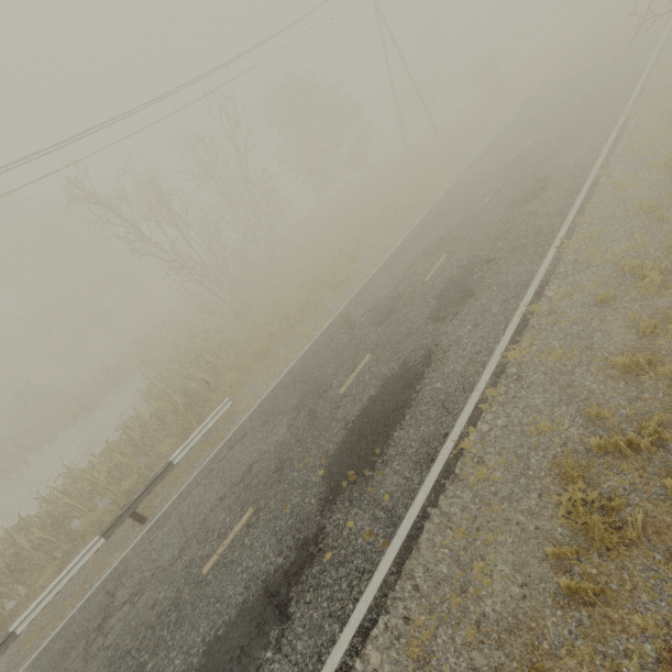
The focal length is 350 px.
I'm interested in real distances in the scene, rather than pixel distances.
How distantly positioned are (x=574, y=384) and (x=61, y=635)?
42.9 ft

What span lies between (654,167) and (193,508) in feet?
53.2

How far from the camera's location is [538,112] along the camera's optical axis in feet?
64.8

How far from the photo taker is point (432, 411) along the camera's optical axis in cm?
756

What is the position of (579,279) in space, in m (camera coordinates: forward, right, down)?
(8.48, 5.86, -1.35)

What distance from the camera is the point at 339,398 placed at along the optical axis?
959cm

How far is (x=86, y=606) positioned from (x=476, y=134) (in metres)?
30.7

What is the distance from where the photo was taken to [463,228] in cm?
1354

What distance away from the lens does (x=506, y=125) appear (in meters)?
21.6

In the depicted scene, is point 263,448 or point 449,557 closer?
point 449,557

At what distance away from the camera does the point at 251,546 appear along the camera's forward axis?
7365 millimetres

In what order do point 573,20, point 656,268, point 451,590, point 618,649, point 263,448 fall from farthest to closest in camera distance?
point 573,20
point 263,448
point 656,268
point 451,590
point 618,649

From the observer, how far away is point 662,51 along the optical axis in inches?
672

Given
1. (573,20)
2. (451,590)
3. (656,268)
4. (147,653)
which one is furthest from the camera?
(573,20)

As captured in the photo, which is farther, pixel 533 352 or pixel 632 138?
pixel 632 138

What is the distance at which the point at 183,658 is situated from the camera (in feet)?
20.6

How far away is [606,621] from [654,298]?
591 centimetres

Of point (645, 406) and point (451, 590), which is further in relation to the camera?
point (645, 406)

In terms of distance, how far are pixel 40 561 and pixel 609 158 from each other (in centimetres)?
2344

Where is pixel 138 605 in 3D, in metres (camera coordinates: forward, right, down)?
(7.85, -4.43, 6.02)
